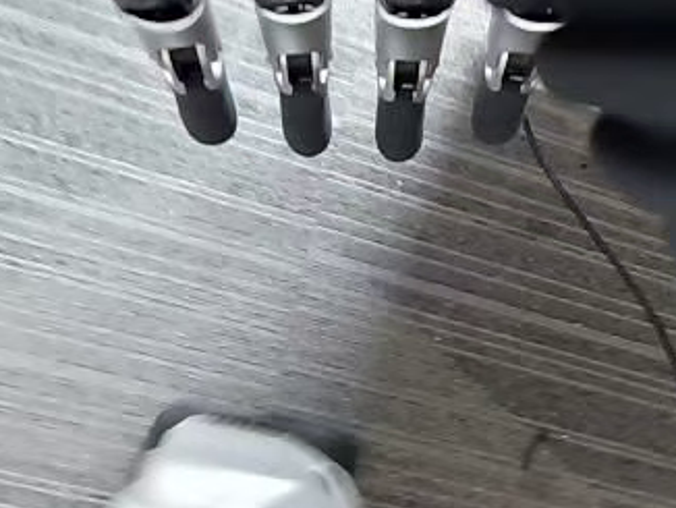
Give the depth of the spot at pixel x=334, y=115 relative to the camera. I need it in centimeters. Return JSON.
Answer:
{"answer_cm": 67.3}
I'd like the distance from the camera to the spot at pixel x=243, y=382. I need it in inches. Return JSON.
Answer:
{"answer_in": 24.8}
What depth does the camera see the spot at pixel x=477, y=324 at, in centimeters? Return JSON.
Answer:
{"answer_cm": 65.9}
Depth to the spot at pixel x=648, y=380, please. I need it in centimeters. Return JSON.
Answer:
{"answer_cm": 66.7}
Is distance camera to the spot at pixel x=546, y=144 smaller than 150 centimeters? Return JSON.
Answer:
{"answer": true}
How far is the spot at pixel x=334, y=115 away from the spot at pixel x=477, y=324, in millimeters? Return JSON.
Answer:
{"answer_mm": 261}
